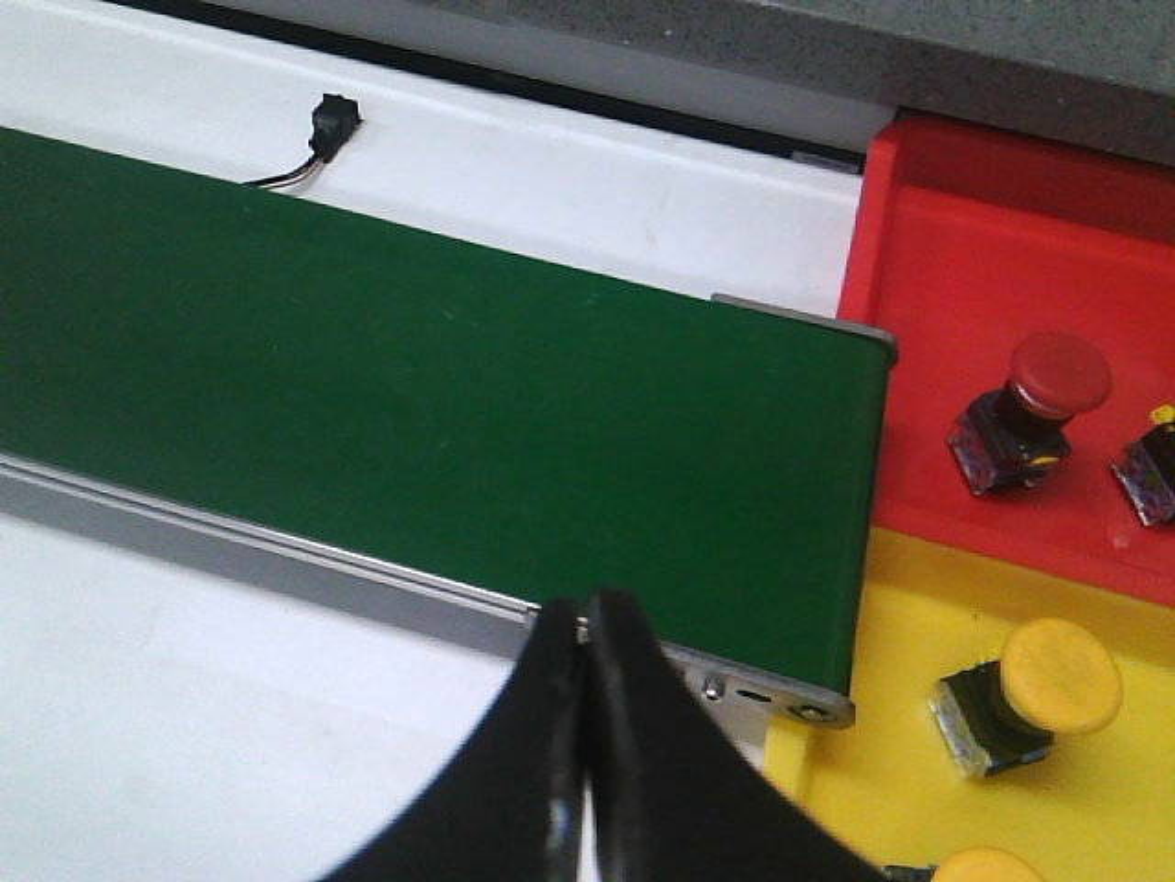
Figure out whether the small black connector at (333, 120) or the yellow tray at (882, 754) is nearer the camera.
the yellow tray
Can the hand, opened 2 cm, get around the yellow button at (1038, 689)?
no
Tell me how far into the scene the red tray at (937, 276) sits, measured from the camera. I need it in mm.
around 475 mm
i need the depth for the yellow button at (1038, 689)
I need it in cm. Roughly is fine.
around 29 cm
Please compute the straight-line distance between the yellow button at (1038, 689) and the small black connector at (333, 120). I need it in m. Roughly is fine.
around 0.45 m
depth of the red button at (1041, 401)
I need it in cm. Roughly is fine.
around 35 cm
